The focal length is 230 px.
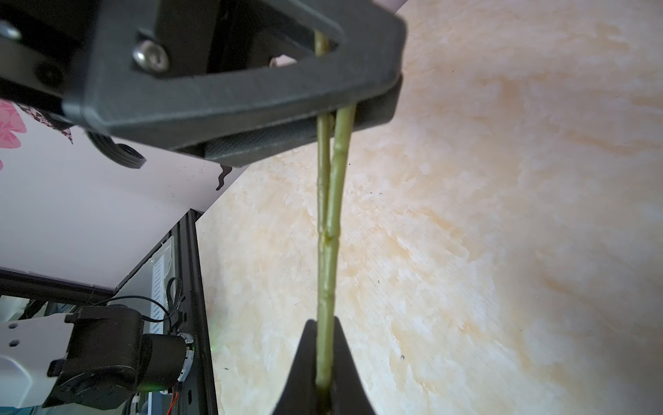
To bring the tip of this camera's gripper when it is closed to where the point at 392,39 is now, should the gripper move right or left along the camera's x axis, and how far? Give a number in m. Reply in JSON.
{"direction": "right", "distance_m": 0.017}

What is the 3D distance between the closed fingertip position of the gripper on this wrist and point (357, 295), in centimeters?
18.0

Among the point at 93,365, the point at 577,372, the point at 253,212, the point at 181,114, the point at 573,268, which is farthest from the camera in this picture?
the point at 253,212

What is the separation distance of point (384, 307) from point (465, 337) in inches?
2.87

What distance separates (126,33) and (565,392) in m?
0.290

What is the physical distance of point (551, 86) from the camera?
255 mm

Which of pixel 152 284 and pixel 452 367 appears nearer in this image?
pixel 452 367

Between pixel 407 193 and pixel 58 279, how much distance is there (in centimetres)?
76.2

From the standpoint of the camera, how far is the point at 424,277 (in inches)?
9.27

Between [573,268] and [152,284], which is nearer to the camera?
[573,268]

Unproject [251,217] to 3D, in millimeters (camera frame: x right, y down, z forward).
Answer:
(-134, 31, 432)

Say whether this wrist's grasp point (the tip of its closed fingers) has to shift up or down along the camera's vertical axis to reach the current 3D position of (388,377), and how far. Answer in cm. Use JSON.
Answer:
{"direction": "down", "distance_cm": 10.2}

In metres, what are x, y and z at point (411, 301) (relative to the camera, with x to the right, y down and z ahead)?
(0.089, 0.095, 0.232)

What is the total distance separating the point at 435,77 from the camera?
34.8cm

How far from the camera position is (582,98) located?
234 millimetres

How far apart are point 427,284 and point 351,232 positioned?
0.107 meters

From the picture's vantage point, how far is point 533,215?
0.695ft

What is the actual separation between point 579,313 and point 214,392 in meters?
0.392

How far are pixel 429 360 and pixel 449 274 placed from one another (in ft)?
0.242

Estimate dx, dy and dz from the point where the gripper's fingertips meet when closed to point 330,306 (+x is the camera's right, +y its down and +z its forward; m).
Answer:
(0.001, -0.023, -0.030)

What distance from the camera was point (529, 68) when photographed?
0.277 metres

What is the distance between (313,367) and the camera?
68 millimetres

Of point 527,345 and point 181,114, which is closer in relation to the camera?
point 181,114

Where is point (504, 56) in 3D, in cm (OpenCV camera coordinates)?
(23.8, -17.4, 30.3)

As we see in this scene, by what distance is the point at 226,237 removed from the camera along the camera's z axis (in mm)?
447

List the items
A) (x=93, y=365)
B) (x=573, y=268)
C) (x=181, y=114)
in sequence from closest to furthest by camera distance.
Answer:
(x=181, y=114)
(x=573, y=268)
(x=93, y=365)

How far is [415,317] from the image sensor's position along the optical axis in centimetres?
22.5
